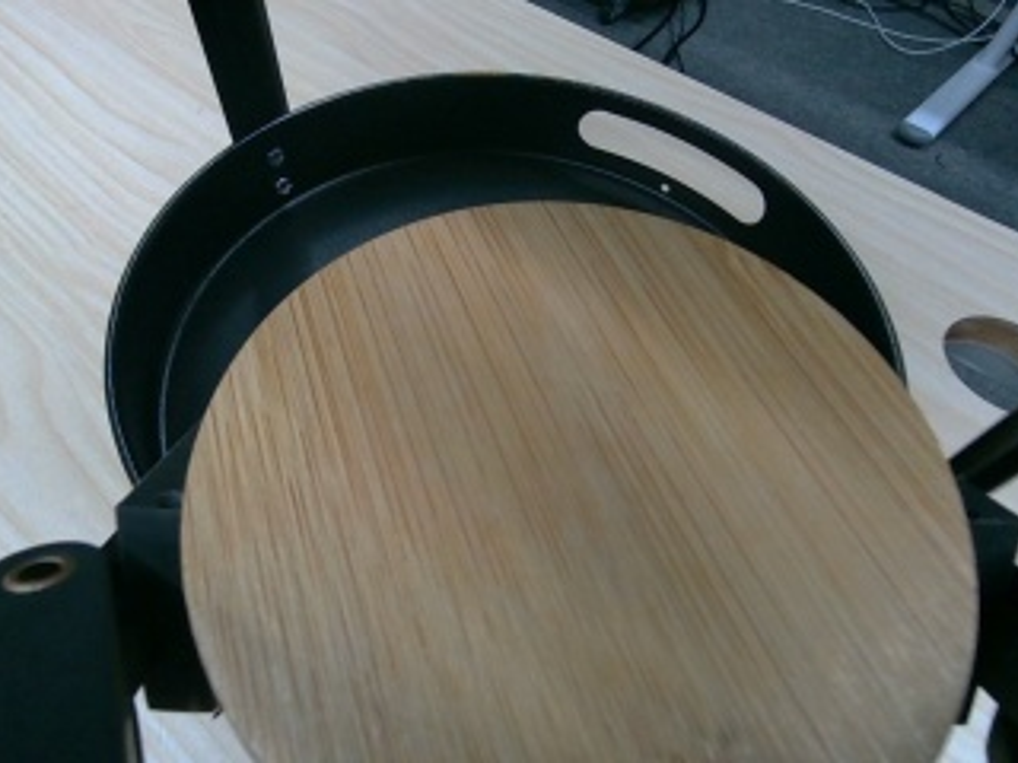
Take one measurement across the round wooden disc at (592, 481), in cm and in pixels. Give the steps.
Physical span ≈ 7.7 cm
Edges: (188, 484), (949, 480)
Span in the image = √((949 − 188)² + (484 − 480)²) = 761 px
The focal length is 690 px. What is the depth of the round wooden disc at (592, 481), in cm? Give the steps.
Distance = focal length × physical span ÷ span in the image = 690 × 7.7 ÷ 761 = 7.0 cm
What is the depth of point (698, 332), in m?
0.078
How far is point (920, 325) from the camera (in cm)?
28.0
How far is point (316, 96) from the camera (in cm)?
34.7
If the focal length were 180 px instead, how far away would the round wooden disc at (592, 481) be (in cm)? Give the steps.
Distance = focal length × physical span ÷ span in the image = 180 × 7.7 ÷ 761 = 1.8 cm
